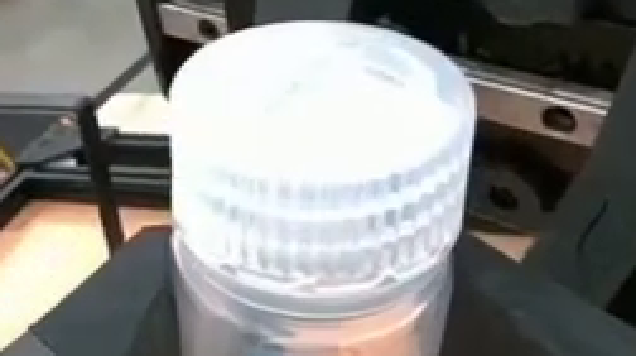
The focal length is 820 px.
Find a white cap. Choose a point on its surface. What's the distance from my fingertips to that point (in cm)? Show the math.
Where the fingertips would meet: pixel (304, 277), depth ~ 11.0 cm
White cap: pixel (319, 104), depth ~ 8.4 cm
Forward = object depth - fingertip depth = 8.4 - 11.0 = -2.6 cm
Right of the fingertips ~ -0.1 cm
Down from the fingertips ~ -2.2 cm
Distance = sqrt(forward**2 + right**2 + down**2) = sqrt((-2.6)**2 + (-0.1)**2 + (-2.2)**2) = 3.4 cm
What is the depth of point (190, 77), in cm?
9.0
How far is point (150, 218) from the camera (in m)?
0.56
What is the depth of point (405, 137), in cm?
7.9
